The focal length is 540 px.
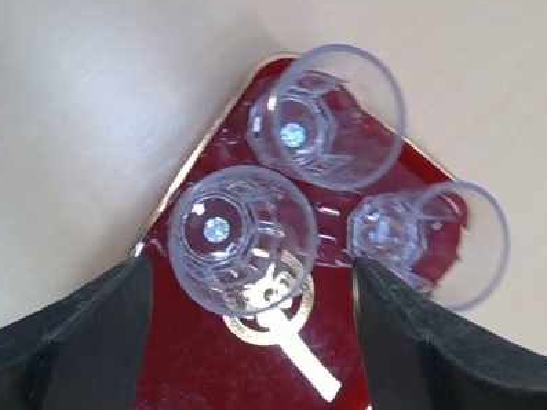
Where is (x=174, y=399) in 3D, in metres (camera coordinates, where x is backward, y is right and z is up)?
(-0.286, -0.053, -0.104)

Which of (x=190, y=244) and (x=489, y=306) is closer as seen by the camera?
(x=190, y=244)

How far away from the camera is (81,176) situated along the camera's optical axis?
0.886 feet

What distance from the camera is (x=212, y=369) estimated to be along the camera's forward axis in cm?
29.3

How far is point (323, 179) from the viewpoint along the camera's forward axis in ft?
0.98

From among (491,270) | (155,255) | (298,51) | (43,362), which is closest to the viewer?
(43,362)

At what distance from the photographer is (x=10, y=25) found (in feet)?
0.84

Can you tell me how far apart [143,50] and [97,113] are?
0.134 feet

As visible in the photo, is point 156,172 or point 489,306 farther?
point 489,306

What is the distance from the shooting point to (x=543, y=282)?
0.37 metres

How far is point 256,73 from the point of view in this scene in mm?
289

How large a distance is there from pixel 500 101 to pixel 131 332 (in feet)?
1.00

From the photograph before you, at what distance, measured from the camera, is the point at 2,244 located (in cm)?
25.9

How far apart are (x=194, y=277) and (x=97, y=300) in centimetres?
17.3

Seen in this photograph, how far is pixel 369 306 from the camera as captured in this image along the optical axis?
12.0 cm

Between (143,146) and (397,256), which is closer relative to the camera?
(143,146)

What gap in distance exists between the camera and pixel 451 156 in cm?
33.9

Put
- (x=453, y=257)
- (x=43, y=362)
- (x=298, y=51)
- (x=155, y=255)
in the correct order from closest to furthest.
(x=43, y=362) → (x=155, y=255) → (x=298, y=51) → (x=453, y=257)

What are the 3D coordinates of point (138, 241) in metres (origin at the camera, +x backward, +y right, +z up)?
(-0.276, -0.069, -0.019)

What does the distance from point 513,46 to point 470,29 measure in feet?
0.11

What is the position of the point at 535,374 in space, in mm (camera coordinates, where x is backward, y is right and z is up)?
(-67, 33, -21)

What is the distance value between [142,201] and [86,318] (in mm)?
187

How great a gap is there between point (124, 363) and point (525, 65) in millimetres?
335
